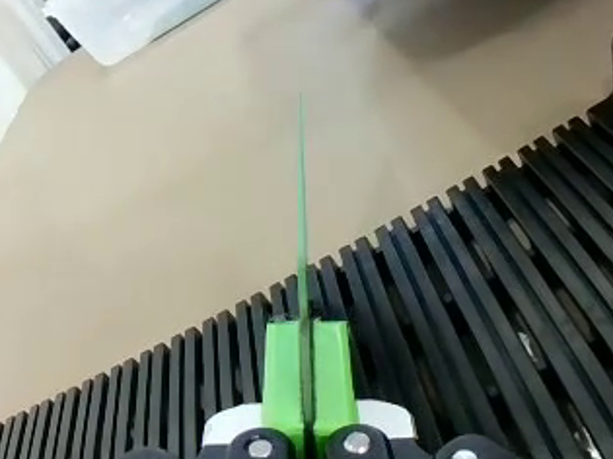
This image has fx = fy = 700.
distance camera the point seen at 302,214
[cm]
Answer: 34.6 centimetres
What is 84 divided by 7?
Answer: It is 12.
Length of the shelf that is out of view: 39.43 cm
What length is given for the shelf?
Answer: The shelf's length is given as 39.43 cm.
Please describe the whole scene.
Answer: A gripper with two green fingers and black joints reaches in from the bottom of the view, with a thin green strip extending up from between the fingers. Below it is a black ridged or slatted surface that runs diagonally, and beyond that is a smooth tan surface. A pale, translucent object is partly visible at the top left.
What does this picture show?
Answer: It shows a gripper with bright green fingers in front of a black slatted surface, with a plain tan surface beyond it.
